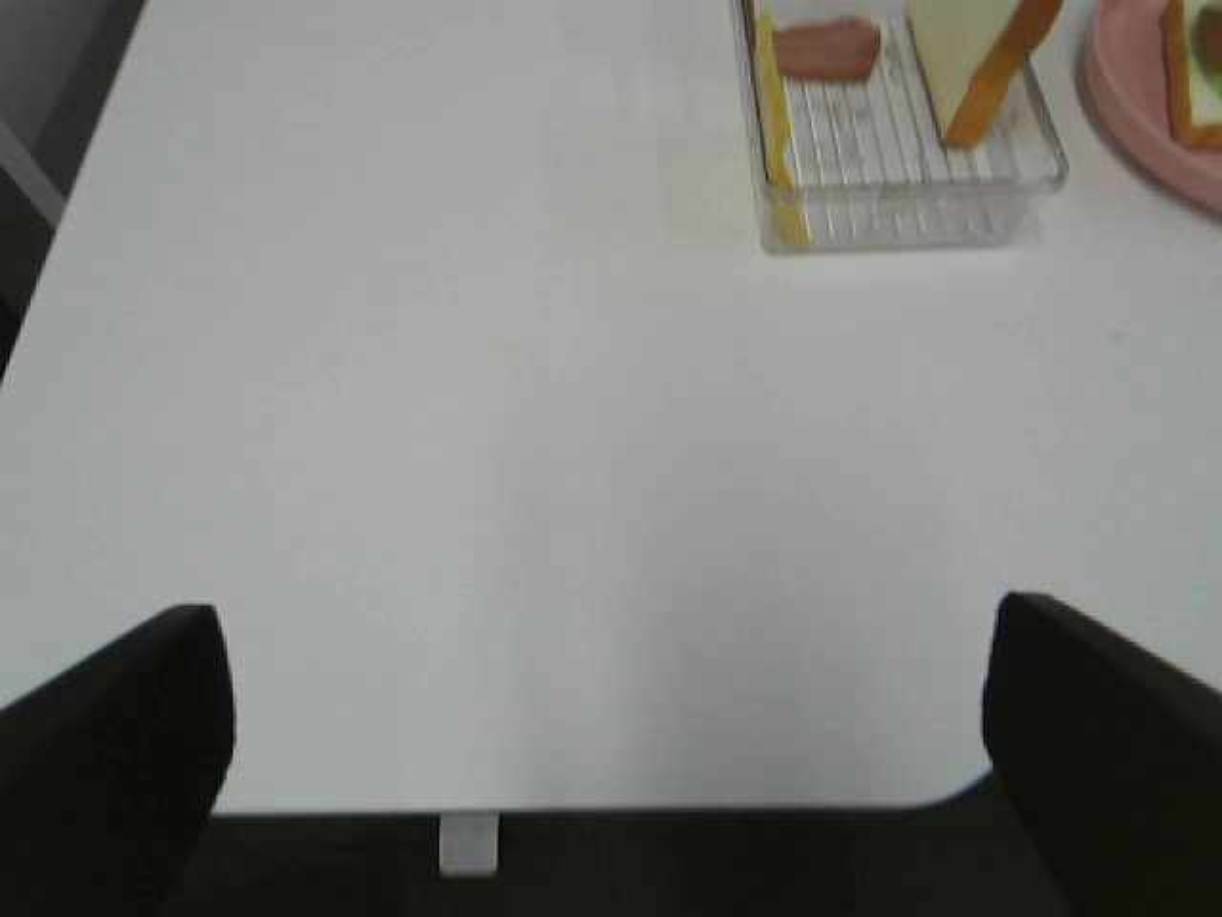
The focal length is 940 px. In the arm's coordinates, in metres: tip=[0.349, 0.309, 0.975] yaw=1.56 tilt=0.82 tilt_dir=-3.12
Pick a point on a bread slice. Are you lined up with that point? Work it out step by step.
Bread slice: pixel (974, 42)
Where the gripper would land, going straight down: (607, 804)
Offset right in the picture ≈ 0.170 m
Offset up in the picture ≈ 0.336 m
Picture right, in the arm's axes = (cos(yaw), sin(yaw)) = (cos(1.56), sin(1.56)) = (0.011, 1.000)
Picture up, in the arm's axes = (-sin(yaw), cos(yaw)) = (-1.000, 0.011)
Move = offset right × picture right + offset up × picture up = 0.170 × (0.011, 1.000) + 0.336 × (-1.000, 0.011) = (-0.334, 0.174) m
Target = tip + move = (0.349, 0.309) + (-0.334, 0.174) = (0.015, 0.483) m
Distance to move = √((-0.334)² + 0.174²) = 0.377 m
Lined up (within 0.02 m)? 0.377 ≥ 0.02, so no
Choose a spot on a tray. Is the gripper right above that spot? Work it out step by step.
Tray: pixel (909, 199)
Where the gripper would land, going straight down: (607, 804)
Offset right in the picture ≈ 0.131 m
Offset up in the picture ≈ 0.249 m
Picture right, in the arm's axes = (cos(yaw), sin(yaw)) = (cos(1.56), sin(1.56)) = (0.011, 1.000)
Picture up, in the arm's axes = (-sin(yaw), cos(yaw)) = (-1.000, 0.011)
Move = offset right × picture right + offset up × picture up = 0.131 × (0.011, 1.000) + 0.249 × (-1.000, 0.011) = (-0.248, 0.134) m
Target = tip + move = (0.349, 0.309) + (-0.248, 0.134) = (0.101, 0.443) m
Distance to move = √((-0.248)² + 0.134²) = 0.282 m
Lined up (within 0.02 m)? 0.282 ≥ 0.02, so no
